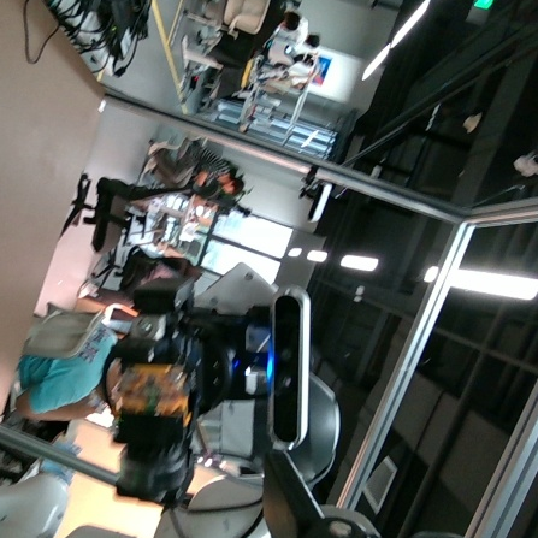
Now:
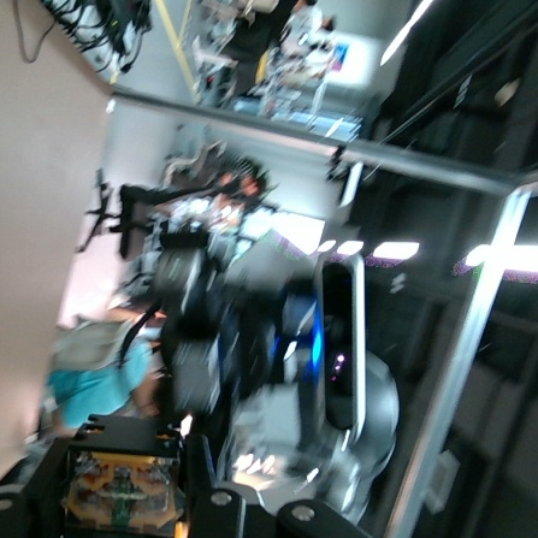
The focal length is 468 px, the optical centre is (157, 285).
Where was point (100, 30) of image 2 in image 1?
[99, 35]
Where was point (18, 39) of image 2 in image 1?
[24, 40]
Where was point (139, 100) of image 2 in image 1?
[129, 103]
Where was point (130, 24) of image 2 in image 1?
[128, 31]
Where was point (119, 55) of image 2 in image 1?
[115, 59]
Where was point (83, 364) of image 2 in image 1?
[53, 351]
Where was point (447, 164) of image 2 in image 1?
[407, 192]
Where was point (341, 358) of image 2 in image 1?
moved
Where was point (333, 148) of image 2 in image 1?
[307, 168]
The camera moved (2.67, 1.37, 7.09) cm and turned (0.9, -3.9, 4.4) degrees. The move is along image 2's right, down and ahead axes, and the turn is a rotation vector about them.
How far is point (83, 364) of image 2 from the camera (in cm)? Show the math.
In image 1: (53, 351)
Lens distortion: small
With the camera's turn undone = (53, 351) rotated by (-0.9, 3.9, -4.4) degrees = (91, 364)
Shift in x = 91 − 83 = 8 px, too small to triangulate
Depth by eye ≈ 178.7 cm
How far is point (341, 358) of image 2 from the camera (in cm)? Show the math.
In image 1: it moved, so can't triangulate
Depth by eye ≈ 26.9 cm
